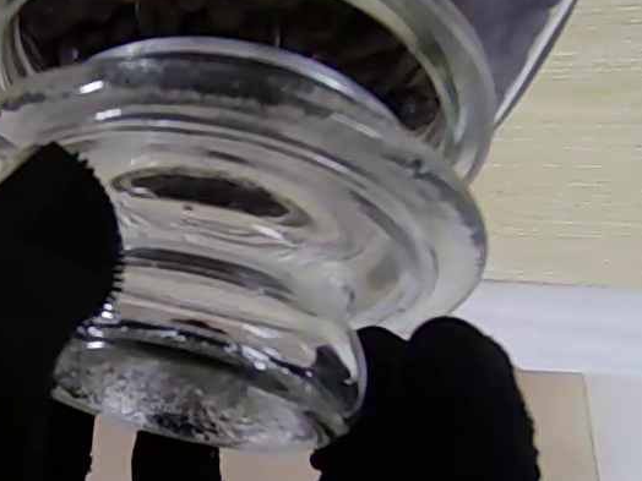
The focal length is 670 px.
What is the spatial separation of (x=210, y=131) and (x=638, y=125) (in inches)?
10.53

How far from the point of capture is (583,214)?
387 mm

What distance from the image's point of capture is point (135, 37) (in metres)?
0.113

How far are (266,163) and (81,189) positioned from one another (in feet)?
0.101

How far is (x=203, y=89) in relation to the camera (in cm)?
10.1

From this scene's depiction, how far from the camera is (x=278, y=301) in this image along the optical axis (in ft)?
0.359

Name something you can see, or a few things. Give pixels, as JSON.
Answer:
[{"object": "glass stopper lid", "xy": [218, 253]}]

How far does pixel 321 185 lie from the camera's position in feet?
0.361

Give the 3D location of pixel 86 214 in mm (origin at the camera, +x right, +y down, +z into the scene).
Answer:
(-31, -4, 85)

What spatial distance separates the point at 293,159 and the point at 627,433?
350 millimetres

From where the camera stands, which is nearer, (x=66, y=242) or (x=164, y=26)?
(x=66, y=242)

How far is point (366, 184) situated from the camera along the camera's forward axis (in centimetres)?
11.2

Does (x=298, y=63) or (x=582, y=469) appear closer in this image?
(x=298, y=63)

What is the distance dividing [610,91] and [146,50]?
25.2 cm

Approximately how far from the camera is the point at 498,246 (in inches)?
16.61

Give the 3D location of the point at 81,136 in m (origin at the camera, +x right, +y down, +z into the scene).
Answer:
(-0.039, -0.017, 0.105)

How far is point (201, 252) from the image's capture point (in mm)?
108

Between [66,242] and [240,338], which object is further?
[240,338]
